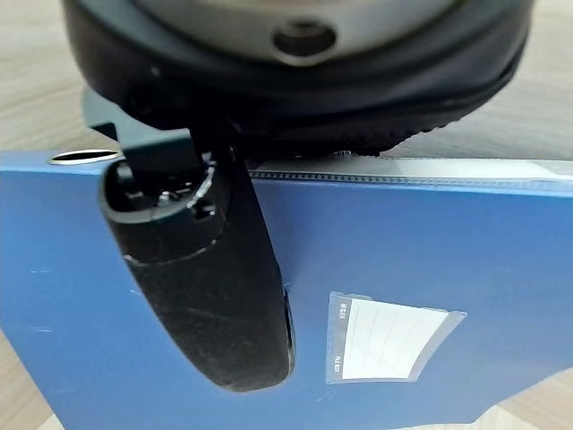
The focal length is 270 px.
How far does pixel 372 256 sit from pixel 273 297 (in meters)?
0.046

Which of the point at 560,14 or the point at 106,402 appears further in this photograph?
the point at 106,402

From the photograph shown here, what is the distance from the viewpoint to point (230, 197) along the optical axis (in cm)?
5.7

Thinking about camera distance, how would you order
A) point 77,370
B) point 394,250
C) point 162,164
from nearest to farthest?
point 162,164 < point 394,250 < point 77,370

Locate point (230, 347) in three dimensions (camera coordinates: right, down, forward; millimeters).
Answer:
(-15, 34, 74)

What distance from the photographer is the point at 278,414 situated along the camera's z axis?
0.554 ft

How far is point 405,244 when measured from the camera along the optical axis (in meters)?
0.098

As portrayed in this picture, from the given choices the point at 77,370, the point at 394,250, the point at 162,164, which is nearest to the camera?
the point at 162,164

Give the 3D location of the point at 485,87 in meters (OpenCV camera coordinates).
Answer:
(0.040, -0.027, 0.054)

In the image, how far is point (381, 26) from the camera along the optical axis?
41 mm

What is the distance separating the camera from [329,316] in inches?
4.70

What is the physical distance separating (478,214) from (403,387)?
0.117 metres

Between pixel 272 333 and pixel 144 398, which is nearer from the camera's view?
pixel 272 333

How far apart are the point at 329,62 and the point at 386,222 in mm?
61

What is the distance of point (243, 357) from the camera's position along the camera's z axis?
0.253 feet

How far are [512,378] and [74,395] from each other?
244 mm

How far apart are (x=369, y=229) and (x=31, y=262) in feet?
0.430

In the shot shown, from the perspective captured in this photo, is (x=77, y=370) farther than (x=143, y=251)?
Yes

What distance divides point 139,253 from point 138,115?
27 mm

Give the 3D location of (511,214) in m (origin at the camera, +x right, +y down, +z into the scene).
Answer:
(0.074, -0.003, 0.090)

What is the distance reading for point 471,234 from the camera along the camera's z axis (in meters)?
0.095

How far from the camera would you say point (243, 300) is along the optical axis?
2.64 inches

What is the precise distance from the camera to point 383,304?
0.374ft
